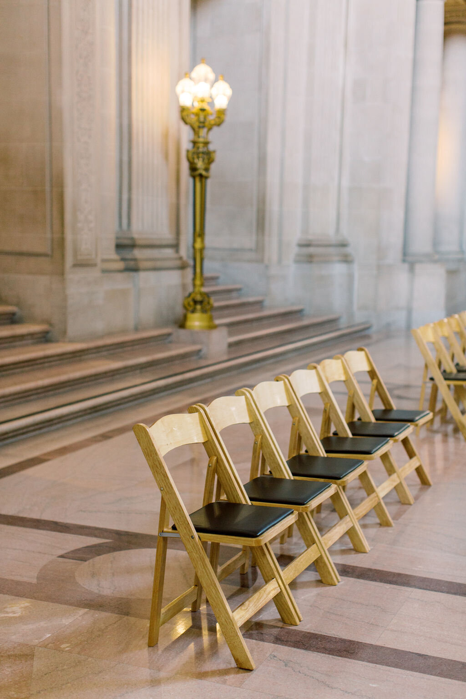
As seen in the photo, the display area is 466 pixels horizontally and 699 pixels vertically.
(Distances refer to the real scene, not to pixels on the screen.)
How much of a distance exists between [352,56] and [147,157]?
6427 millimetres

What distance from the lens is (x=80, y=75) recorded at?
789 cm

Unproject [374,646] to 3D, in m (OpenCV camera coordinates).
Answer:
(0.51, 1.08, 2.92)

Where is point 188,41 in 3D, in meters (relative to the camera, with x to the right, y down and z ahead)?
(-0.53, -3.71, 9.73)

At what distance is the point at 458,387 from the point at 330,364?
7.89 ft

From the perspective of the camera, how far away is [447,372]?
660 centimetres

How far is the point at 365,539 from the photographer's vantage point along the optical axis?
12.7ft

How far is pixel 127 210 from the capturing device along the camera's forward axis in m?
9.20

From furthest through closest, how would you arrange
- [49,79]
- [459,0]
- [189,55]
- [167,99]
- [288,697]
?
[459,0] > [189,55] > [167,99] > [49,79] > [288,697]

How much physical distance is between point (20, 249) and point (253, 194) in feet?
18.5

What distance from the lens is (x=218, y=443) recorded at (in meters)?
3.11

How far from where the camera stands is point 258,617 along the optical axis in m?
3.15

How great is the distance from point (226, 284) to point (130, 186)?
13.7ft

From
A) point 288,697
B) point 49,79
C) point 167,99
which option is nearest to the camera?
point 288,697

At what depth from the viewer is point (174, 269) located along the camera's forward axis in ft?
31.9

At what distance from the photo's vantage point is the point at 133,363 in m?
7.80

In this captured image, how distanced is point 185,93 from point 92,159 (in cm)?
141

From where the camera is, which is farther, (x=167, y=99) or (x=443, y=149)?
(x=443, y=149)

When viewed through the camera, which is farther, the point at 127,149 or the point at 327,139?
the point at 327,139

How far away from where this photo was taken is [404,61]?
1429cm

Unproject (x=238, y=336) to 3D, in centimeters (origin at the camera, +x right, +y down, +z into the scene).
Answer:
(7, -17, 1034)

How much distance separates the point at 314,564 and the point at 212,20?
11203mm
